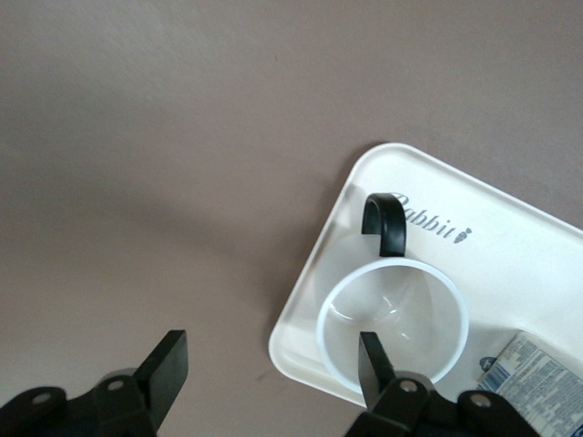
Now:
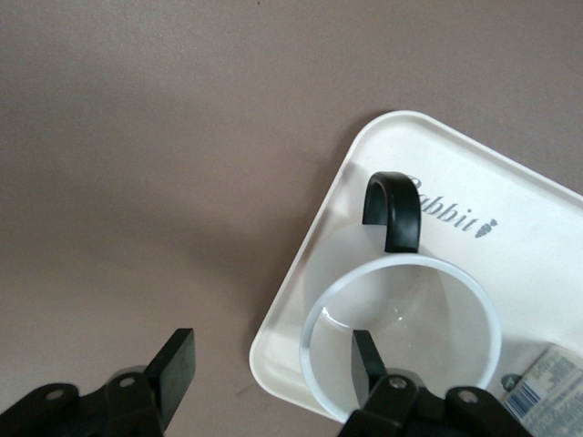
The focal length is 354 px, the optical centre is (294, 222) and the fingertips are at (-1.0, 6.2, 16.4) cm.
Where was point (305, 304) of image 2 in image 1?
[316, 301]
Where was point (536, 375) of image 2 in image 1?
[507, 356]
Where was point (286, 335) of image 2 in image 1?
[299, 327]
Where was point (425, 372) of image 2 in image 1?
[413, 353]
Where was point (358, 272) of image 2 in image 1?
[358, 273]
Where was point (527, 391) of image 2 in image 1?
[500, 369]
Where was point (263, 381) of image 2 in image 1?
[281, 366]
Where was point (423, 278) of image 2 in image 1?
[411, 276]
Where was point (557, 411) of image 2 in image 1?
[522, 383]
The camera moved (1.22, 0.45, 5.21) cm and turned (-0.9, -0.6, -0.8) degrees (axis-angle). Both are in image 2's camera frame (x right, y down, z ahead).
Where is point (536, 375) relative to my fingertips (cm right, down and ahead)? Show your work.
Match in image 1: (507, 356)
Lens distortion: small
Without the rotation = (507, 356) rotated by (0.9, 0.6, 0.8) degrees = (509, 353)
Disparity in x = 509 − 536 = -27 px
Pixels from centre = 509 − 294 = 215 px
Depth = (focal length × move right − pixels from centre × move ahead) / disparity = (354 × 1.22 − 215 × 5.21) / (-27) = (431.88 − 1120.15) / (-27) = -688.27 / (-27) = 25.5 cm
Right of the camera ≈ 17.7 cm
Down from the camera ≈ 11.2 cm
Offset = (right, down, depth) − fingertips = (17.7, 11.2, 25.5) − (-1.0, 6.2, 16.4) = (18.7, 5.0, 9.1) cm
If I closed now, would that point be between the fingertips? no
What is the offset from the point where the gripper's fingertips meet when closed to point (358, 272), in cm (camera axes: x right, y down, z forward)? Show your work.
Match in image 1: (358, 273)
Lens distortion: small
Without the rotation = (358, 273) rotated by (0.9, 0.6, 0.8) degrees = (361, 268)
Disparity in y = 268 − 272 = -4 px, too small to triangulate
Depth ≈ 15.4 cm
Right of the camera = (x − centre x) × depth / focal length = (358 − 294) × 15.4 / 354 = 2.8 cm
Down from the camera = (y − centre y) × depth / focal length = (272 − 222) × 15.4 / 354 = 2.2 cm
Offset = (right, down, depth) − fingertips = (2.8, 2.2, 15.4) − (-1.0, 6.2, 16.4) = (3.8, -4.0, -1.0) cm
If I closed now, would that point be between the fingertips? no
